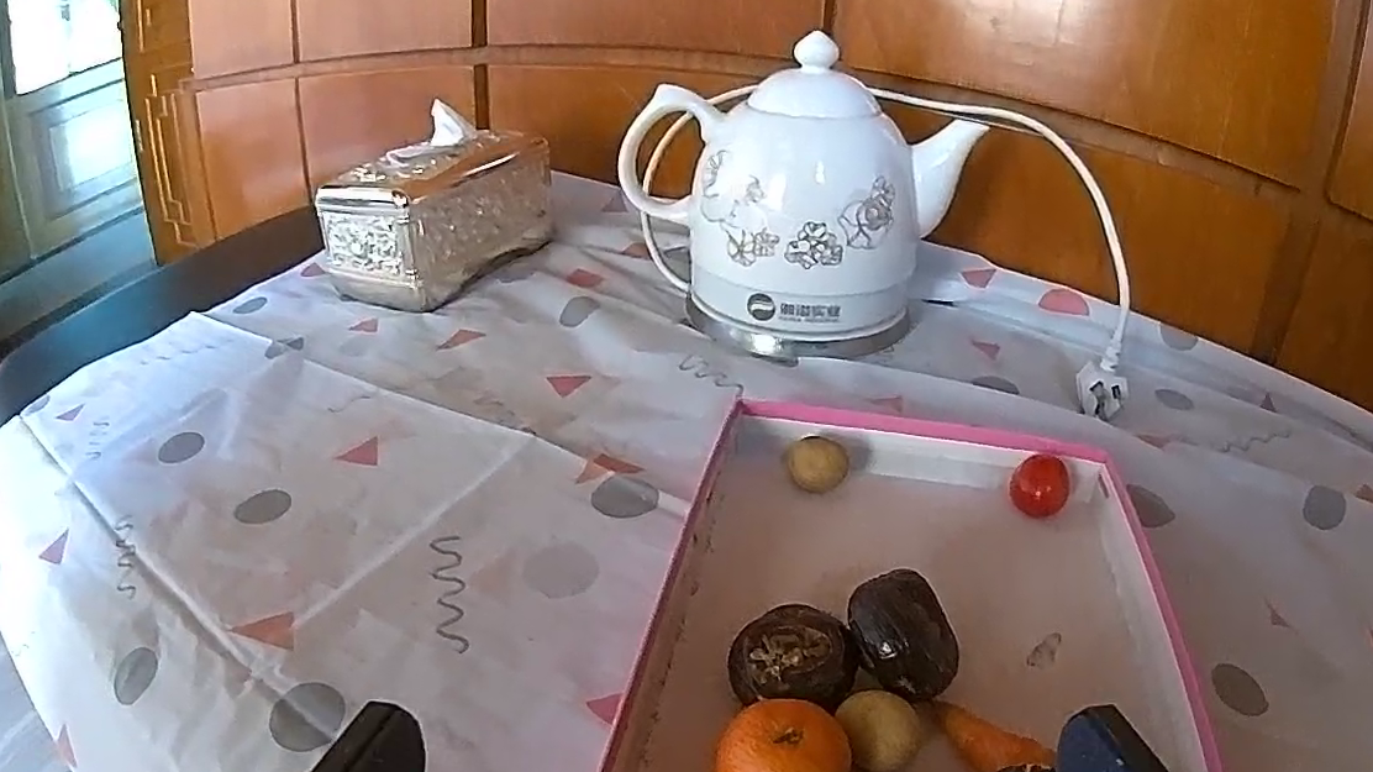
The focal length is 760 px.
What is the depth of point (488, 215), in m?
0.529
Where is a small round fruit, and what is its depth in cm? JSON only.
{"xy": [783, 751], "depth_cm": 19.5}
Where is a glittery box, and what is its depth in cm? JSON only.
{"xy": [420, 221], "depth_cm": 47.3}
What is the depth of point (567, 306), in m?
0.496
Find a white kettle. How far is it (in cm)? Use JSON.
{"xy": [810, 204], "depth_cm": 40.9}
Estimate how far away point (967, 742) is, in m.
0.228
